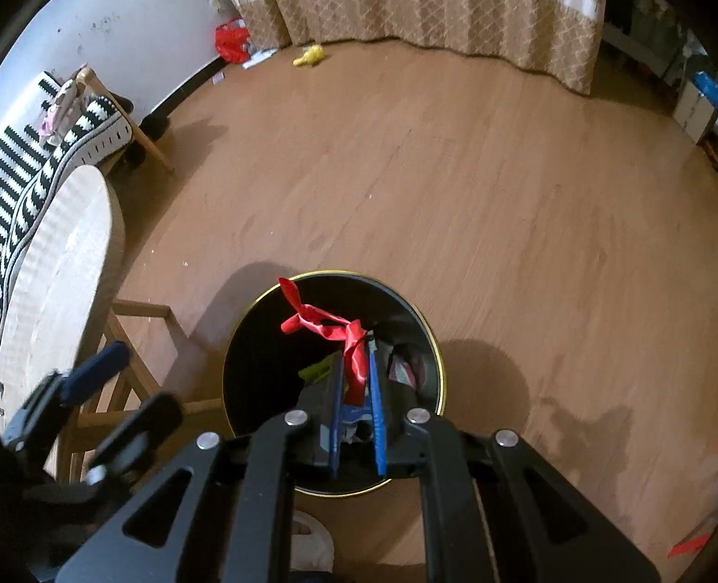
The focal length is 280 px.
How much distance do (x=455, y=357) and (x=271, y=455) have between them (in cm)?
47.8

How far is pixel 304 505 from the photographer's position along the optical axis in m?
0.44

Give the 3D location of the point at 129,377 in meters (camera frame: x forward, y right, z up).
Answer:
(0.336, -0.379, -0.141)

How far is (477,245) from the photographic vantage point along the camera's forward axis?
55.7cm

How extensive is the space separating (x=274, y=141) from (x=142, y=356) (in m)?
0.79

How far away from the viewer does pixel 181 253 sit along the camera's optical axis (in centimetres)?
72.6

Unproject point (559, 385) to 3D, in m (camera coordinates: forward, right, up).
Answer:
(0.423, 0.387, -0.180)

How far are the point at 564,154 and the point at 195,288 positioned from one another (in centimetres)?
112.3

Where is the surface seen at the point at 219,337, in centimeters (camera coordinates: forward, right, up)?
(60.1, -32.7, -10.7)

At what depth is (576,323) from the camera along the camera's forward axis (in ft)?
1.49

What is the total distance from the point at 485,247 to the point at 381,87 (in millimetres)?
728

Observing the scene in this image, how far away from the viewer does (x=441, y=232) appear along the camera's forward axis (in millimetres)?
583

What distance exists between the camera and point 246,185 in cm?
76.2

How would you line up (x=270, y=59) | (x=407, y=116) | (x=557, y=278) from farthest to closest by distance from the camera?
(x=270, y=59) > (x=407, y=116) > (x=557, y=278)

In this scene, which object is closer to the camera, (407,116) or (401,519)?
(401,519)

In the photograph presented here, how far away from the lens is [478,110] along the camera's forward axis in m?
0.71

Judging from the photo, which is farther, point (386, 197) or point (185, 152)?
point (185, 152)

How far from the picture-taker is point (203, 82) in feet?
4.25

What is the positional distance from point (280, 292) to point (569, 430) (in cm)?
56.7

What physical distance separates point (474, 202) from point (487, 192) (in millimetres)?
48

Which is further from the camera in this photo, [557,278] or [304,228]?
[304,228]

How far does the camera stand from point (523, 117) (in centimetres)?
67.8

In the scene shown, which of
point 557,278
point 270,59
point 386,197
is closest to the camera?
point 557,278
